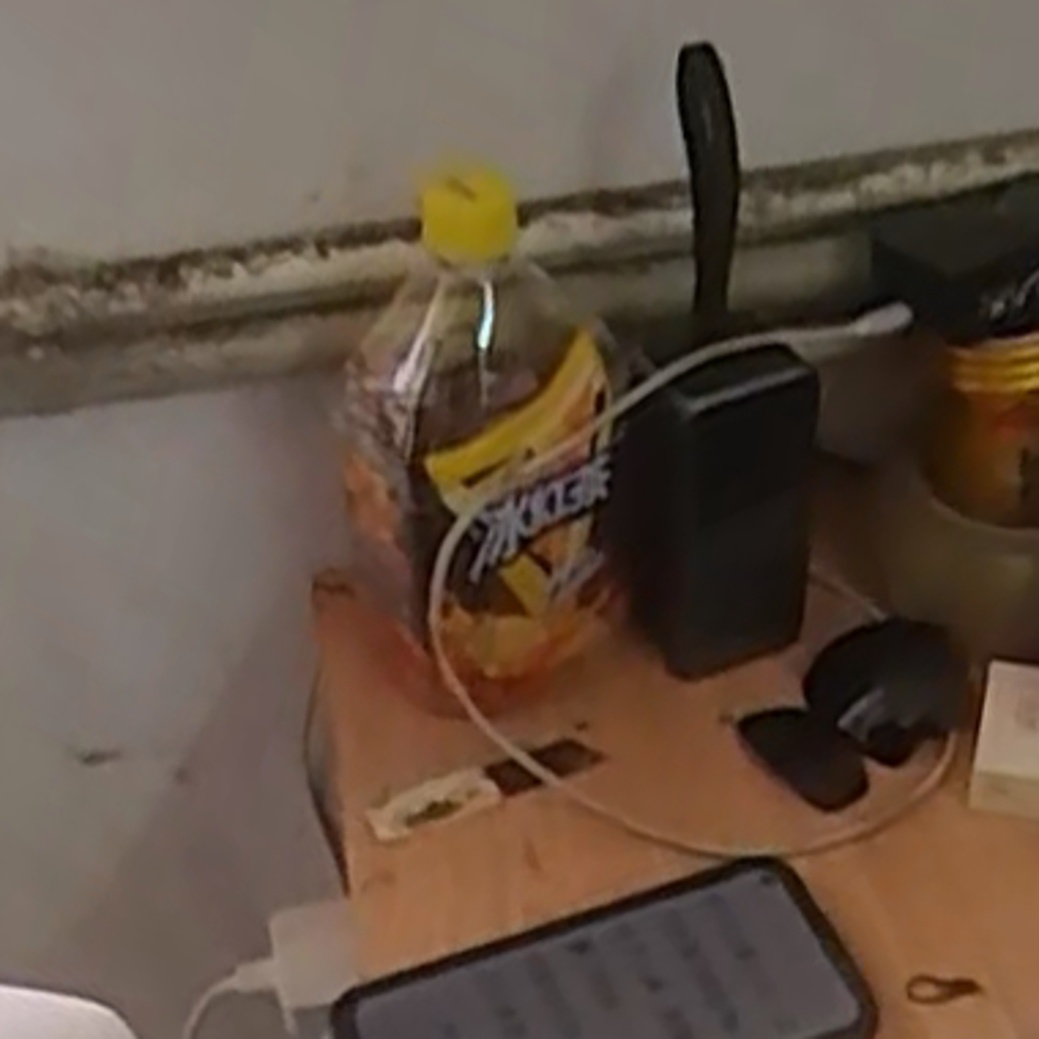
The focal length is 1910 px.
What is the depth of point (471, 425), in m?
0.62
